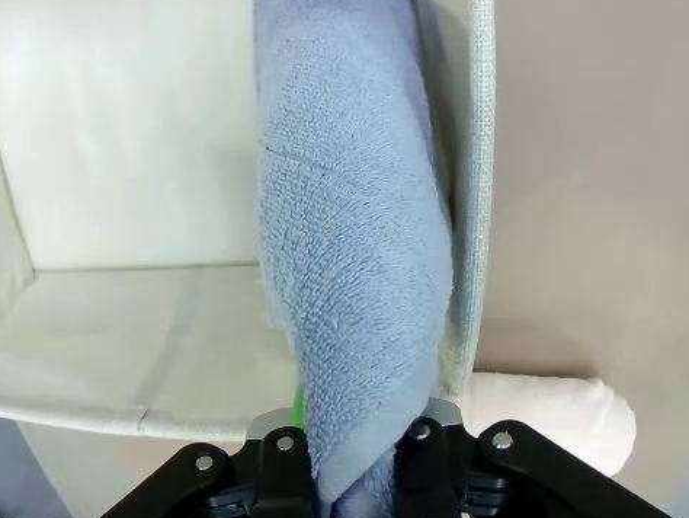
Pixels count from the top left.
What's the depth to the surface at column 665, row 125? Reply in plain English.
Answer:
The camera sees the surface at column 665, row 125 at a depth of 29.1 centimetres.
distance from camera to the basket wall at column 462, row 92? Reply in plain English.
Answer:
The camera depth at the basket wall at column 462, row 92 is 15.8 centimetres.
I want to know how far the blue towel at column 351, row 268 is from the camera. Reply in plain English.
Answer:
In this image, the depth of the blue towel at column 351, row 268 is roughly 11.4 centimetres.
Less than 10 centimetres from the camera: is that where the surface at column 96, row 363 is?
Answer:
no
Is the surface at column 462, row 306 less than 40 centimetres from the camera?
Answer:
yes
Check whether the surface at column 686, row 105 lies at a greater depth than the surface at column 298, row 137.
Answer:
yes
Please estimate how far the surface at column 298, row 137 lies from the basket wall at column 462, row 92. Reply in plain English.
Answer:
A straight line from the surface at column 298, row 137 to the basket wall at column 462, row 92 would be 6.4 centimetres long.
What's the camera's distance to the surface at column 576, row 131? Reply in plain English.
Answer:
Seen from the camera, the surface at column 576, row 131 lies at a depth of 29.4 centimetres.
